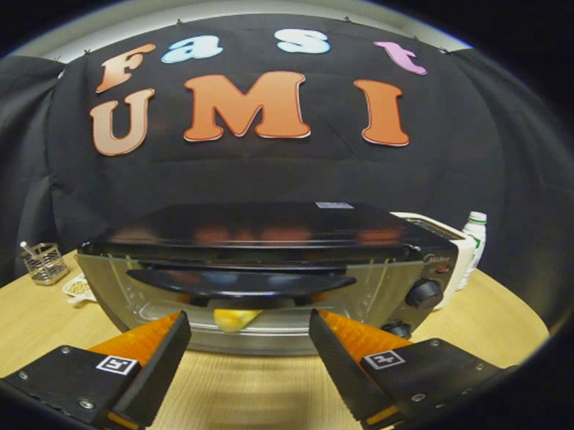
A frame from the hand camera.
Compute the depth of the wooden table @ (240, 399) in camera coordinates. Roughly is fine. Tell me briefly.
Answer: In camera coordinates, the wooden table @ (240, 399) has a depth of 18 cm.
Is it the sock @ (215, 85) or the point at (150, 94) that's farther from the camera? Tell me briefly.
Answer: I can't spot any sock.
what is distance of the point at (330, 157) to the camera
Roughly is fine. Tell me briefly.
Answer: The estimated depth of the point at (330, 157) from the camera is 72 cm.
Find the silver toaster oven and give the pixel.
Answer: (278, 267)
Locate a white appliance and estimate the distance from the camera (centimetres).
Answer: (445, 231), 38 cm
